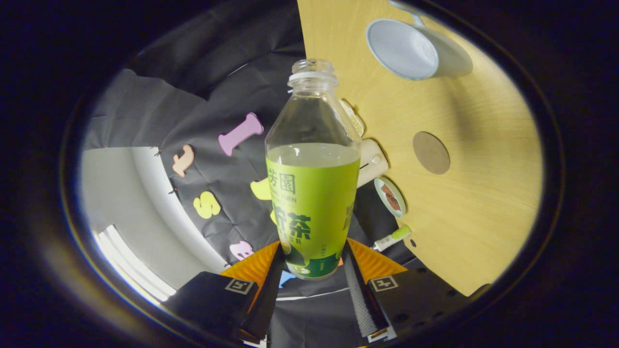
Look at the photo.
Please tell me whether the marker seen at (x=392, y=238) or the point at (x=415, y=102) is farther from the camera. The marker seen at (x=392, y=238).
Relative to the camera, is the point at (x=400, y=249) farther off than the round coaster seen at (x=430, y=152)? Yes.
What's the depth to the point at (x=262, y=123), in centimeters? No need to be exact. 77 cm.
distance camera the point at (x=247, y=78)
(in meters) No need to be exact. 0.69 m.
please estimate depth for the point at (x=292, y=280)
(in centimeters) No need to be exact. 89 cm.
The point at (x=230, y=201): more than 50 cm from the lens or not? Yes.
